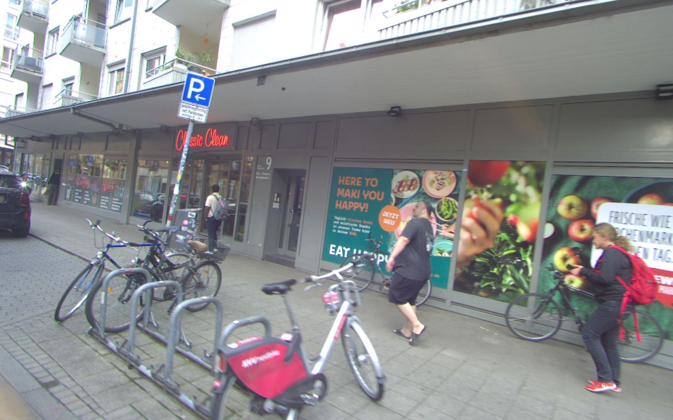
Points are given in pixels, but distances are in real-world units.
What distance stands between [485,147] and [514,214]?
1.15 meters

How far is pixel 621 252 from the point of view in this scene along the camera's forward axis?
349 cm

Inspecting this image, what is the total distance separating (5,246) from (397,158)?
816 centimetres

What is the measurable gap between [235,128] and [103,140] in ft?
28.9

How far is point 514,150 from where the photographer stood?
5686 millimetres

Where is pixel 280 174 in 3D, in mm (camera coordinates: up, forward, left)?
(843, 9101, 1385)

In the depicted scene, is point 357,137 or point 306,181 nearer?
point 357,137

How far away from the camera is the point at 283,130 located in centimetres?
880

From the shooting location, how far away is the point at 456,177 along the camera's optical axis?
20.3ft

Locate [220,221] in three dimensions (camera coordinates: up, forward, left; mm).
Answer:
(-270, 8925, 2851)

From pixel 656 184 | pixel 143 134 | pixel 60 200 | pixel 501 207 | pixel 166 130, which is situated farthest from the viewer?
pixel 60 200

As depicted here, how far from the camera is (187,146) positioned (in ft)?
36.1

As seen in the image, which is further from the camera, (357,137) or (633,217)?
(357,137)

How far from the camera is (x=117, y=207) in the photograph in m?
13.9

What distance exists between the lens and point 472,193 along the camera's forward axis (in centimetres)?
600

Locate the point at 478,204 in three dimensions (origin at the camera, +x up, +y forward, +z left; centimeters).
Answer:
(9, 594, -232)

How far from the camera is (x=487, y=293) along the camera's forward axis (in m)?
5.71

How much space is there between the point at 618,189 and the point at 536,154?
3.69 ft

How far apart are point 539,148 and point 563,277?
1.98 metres

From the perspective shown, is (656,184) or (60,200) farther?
(60,200)

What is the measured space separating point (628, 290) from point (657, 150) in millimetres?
2312

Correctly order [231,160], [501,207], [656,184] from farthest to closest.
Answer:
[231,160]
[501,207]
[656,184]

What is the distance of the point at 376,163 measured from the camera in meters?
7.13
